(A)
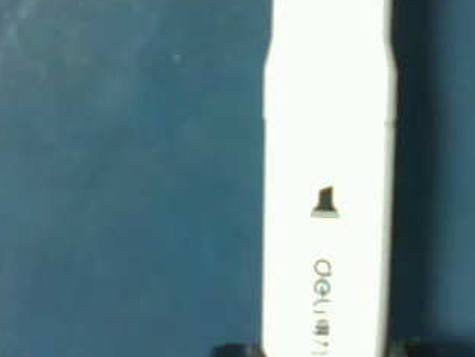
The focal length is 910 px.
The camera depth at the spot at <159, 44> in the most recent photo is 12 cm.
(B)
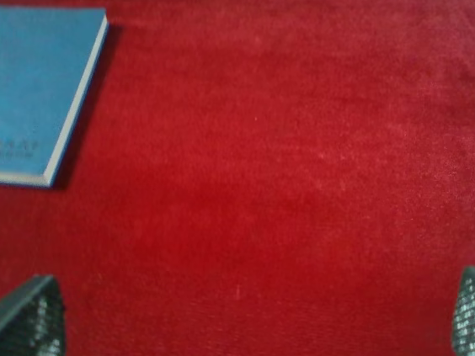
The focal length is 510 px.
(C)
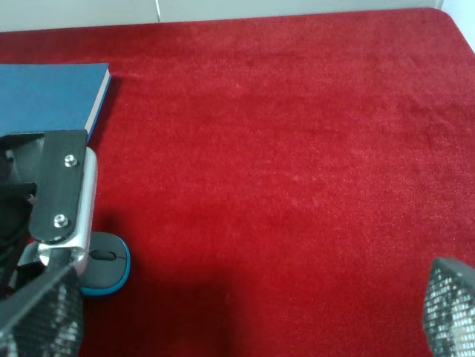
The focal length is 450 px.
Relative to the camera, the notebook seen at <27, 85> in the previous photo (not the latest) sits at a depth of 47 cm.
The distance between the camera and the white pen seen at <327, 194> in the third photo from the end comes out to 10 cm.
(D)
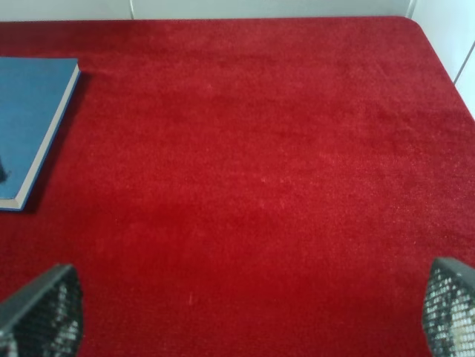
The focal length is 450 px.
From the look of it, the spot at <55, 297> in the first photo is 13 cm from the camera.
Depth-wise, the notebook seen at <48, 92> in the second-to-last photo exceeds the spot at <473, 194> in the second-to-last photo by 10 cm.
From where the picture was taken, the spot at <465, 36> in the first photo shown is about 12 cm away.
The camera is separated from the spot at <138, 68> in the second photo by 51 cm.
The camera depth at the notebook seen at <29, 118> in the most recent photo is 47 cm.
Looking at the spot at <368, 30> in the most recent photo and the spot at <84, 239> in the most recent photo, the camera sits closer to the spot at <84, 239> in the most recent photo.
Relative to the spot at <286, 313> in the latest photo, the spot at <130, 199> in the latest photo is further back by 7 cm.
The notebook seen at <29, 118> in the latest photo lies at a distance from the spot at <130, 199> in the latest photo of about 15 cm.
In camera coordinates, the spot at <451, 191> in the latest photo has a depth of 44 cm.
